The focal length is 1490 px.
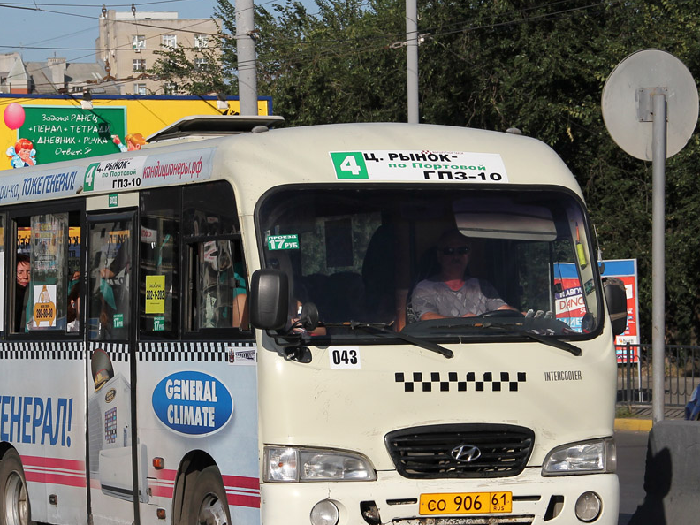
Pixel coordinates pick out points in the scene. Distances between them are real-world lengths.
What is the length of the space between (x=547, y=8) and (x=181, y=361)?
28.3 metres

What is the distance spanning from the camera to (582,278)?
869cm

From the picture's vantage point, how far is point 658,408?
37.1 ft

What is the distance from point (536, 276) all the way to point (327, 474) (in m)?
1.73

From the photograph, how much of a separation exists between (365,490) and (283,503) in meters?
0.43

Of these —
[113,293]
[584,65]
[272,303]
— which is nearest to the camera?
[272,303]

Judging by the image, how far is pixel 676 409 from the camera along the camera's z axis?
75.4ft

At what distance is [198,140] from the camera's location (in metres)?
9.17

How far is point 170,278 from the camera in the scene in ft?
29.1

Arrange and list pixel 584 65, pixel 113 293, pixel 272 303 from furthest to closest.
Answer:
pixel 584 65, pixel 113 293, pixel 272 303

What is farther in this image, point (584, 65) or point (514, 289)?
point (584, 65)

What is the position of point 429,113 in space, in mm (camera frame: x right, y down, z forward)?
(1999, -3723, 37259)

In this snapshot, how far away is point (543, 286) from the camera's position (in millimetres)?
8459

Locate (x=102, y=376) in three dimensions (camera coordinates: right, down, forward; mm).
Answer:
(-1589, 728, 9504)

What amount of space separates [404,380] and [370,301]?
1.63 feet

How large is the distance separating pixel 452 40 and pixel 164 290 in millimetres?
28185

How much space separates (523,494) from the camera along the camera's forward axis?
7.96 m

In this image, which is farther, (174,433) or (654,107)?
(654,107)

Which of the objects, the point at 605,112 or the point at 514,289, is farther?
the point at 605,112

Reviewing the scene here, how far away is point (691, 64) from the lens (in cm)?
2989

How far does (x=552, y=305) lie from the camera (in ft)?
27.7

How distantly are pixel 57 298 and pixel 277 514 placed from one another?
10.8 feet

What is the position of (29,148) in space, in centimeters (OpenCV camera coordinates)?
(-732, -259, 3391)
